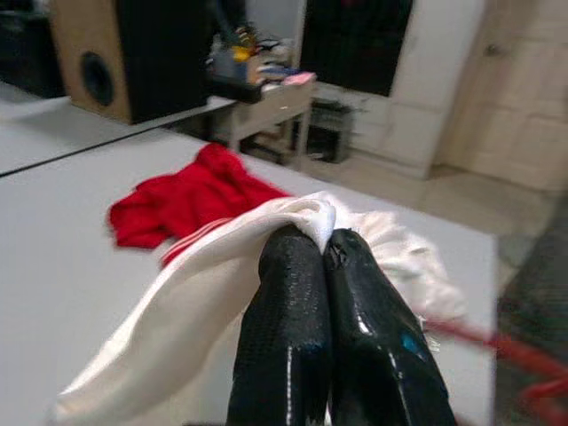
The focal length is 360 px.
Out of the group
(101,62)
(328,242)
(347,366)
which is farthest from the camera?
(101,62)

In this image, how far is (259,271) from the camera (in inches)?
3.07

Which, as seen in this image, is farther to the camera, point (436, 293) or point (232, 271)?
point (436, 293)

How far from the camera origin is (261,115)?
122.4cm

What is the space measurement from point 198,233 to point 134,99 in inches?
20.18

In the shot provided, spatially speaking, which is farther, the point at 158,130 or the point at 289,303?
the point at 158,130

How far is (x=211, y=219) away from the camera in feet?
1.54

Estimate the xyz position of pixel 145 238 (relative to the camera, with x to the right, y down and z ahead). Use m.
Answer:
(-0.178, 0.033, 0.459)

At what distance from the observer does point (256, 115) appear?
1.20 metres

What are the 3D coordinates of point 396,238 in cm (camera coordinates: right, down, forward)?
(12.3, 2.8, 39.7)

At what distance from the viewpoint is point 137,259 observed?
0.44m

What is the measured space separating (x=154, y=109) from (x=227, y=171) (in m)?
0.43

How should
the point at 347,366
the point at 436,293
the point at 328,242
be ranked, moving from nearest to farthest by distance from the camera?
the point at 347,366
the point at 328,242
the point at 436,293

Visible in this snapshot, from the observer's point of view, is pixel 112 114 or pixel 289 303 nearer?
pixel 289 303

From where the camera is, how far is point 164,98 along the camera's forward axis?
34.65 inches

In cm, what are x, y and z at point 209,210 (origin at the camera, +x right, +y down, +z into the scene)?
(-10.1, -0.2, 47.9)

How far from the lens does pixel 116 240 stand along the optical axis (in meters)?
0.46

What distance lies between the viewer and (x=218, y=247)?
0.10 meters

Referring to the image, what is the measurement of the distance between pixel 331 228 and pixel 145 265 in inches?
15.62

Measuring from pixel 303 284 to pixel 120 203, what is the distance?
18.46 inches

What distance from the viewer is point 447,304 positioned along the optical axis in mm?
372

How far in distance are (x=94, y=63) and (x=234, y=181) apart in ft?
1.77

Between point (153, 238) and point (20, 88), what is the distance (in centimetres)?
83.5
